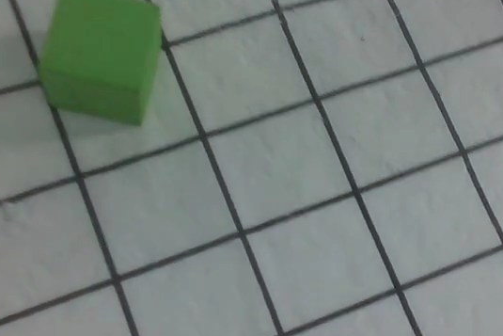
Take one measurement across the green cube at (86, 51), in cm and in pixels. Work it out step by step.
Actual size ≈ 3.7 cm
Opposite edges: (46, 41), (155, 68)
Size in pixels = √((155 − 46)² + (68 − 41)²) = 112 px
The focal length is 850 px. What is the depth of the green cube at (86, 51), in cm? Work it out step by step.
Depth = focal length × actual size / size in pixels = 850 × 3.7 / 112 = 28.1 cm
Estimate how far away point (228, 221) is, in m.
0.31
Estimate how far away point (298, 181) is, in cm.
31.6
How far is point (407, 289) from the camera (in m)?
0.31
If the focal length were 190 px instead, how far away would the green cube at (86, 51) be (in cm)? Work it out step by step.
Depth = focal length × actual size / size in pixels = 190 × 3.7 / 112 = 6.3 cm
